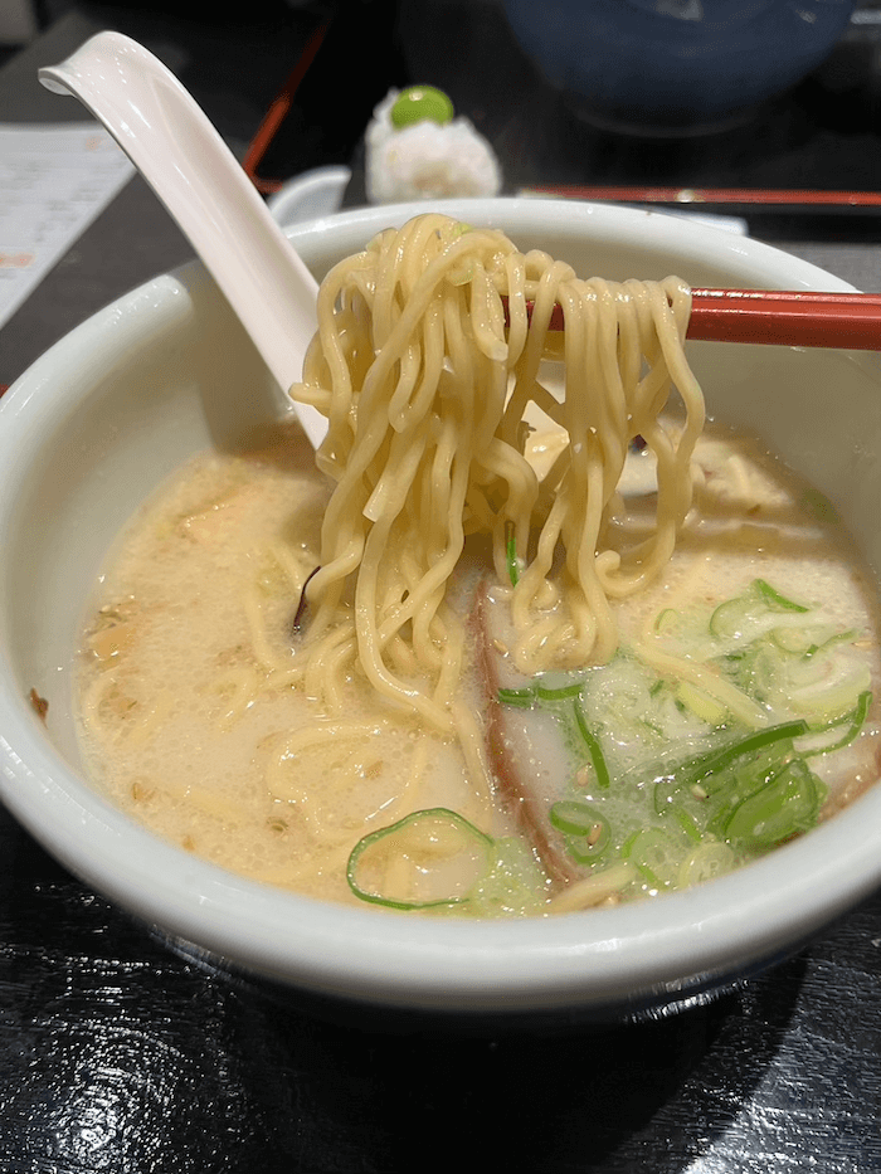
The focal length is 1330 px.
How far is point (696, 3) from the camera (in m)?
0.427
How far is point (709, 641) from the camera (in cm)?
26.7
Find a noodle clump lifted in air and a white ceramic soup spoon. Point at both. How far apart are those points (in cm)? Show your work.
Noodle clump lifted in air: pixel (470, 453), depth: about 26.9 cm
White ceramic soup spoon: pixel (202, 199), depth: about 29.3 cm
Offset in the image plane: about 8.3 cm
Depth offset = 29.3 - 26.9 = 2.4 cm
Straight-line distance = sqrt(offset in the image plane^2 + depth offset^2) = sqrt(8.3^2 + 2.4^2) = 8.6 cm
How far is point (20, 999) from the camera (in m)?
0.244
